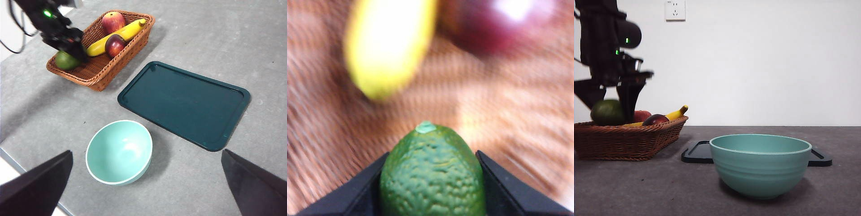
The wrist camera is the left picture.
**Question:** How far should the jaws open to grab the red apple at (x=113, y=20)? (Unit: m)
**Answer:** Probably around 0.064 m.

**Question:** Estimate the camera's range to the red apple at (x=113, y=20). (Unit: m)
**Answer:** 0.587 m from the camera.

